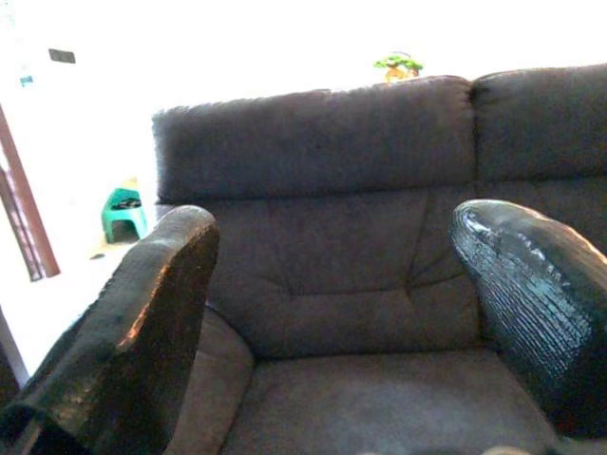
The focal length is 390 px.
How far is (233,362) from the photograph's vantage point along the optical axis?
68.3cm

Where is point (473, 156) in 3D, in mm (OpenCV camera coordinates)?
(317, -134, 709)

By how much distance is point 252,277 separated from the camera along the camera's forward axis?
2.397 feet

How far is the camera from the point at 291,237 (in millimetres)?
731

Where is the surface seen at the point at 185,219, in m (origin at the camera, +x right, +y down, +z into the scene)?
(-0.027, -0.002, 0.088)

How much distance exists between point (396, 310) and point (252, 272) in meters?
0.282

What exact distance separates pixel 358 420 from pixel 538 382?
55.2cm

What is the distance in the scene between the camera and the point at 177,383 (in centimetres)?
7.2

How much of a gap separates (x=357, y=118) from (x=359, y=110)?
16mm

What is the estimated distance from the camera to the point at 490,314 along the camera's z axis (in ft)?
0.276

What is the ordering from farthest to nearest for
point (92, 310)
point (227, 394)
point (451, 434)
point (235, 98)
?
point (235, 98), point (227, 394), point (451, 434), point (92, 310)

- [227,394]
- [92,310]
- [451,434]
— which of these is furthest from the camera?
[227,394]

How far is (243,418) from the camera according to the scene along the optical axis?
0.600 meters

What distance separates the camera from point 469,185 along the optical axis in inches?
28.63

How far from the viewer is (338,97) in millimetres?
725

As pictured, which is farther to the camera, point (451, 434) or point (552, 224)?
point (451, 434)

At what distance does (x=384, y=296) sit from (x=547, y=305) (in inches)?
26.47

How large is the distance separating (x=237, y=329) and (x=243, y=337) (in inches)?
0.83

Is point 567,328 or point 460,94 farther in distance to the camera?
point 460,94

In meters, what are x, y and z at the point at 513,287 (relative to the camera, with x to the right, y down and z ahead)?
(0.041, 0.012, 0.074)

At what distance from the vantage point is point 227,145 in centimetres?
72.8

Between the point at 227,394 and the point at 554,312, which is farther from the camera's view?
the point at 227,394

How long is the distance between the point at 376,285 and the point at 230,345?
0.293 metres
